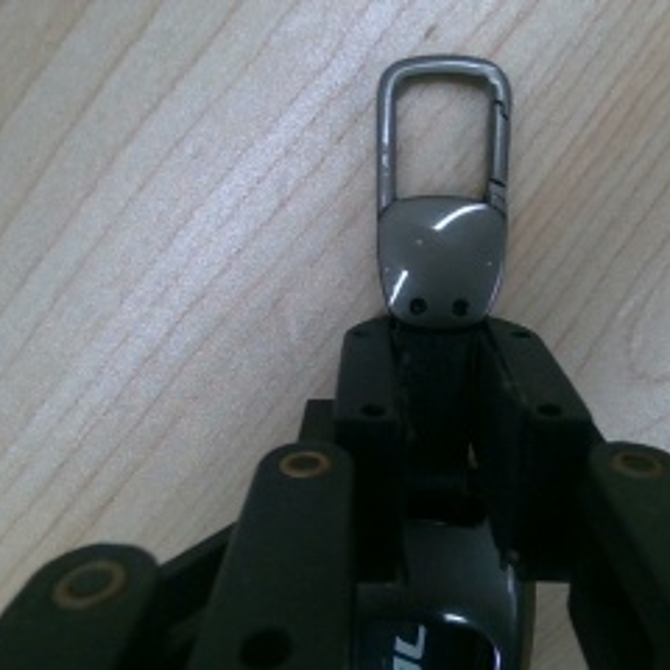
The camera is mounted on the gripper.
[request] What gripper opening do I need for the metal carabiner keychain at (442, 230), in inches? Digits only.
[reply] 0.8
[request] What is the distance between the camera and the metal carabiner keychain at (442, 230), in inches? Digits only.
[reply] 3.3
